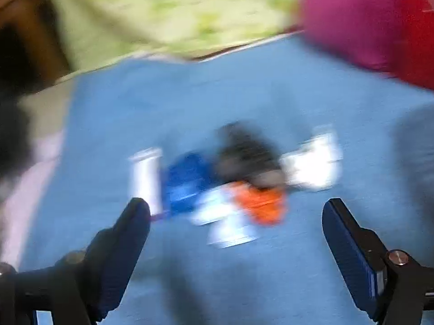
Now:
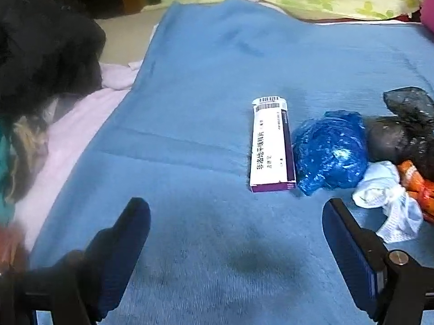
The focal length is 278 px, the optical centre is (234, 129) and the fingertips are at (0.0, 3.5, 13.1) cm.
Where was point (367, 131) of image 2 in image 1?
[206, 164]
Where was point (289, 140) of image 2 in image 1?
[159, 182]
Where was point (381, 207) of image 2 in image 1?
[212, 222]
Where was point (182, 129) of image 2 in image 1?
[94, 187]
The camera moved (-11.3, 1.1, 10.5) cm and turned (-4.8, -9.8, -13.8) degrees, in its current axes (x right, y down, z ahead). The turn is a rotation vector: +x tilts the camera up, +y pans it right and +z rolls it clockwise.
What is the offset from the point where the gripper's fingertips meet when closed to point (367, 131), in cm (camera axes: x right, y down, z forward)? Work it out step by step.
Same point in image 1: (206, 164)
Lens distortion: too large to triangulate
Depth by eye ~ 26.6 cm
Right of the camera ~ 13.8 cm
Down from the camera ~ 0.2 cm
Offset = (right, down, depth) - fingertips = (13.8, 0.2, 26.6) - (0.0, 3.5, 13.1) = (13.8, -3.3, 13.5) cm
Would closing now pinch that exact spot? no
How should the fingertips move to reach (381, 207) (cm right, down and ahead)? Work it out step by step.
Same point in image 1: (212, 222)
Lens distortion: too large to triangulate
Depth by eye ~ 22.9 cm
Right of the camera ~ 13.9 cm
Down from the camera ~ 7.4 cm
Offset = (right, down, depth) - fingertips = (13.9, 7.4, 22.9) - (0.0, 3.5, 13.1) = (13.9, 3.9, 9.8) cm
Would closing now pinch that exact spot? no
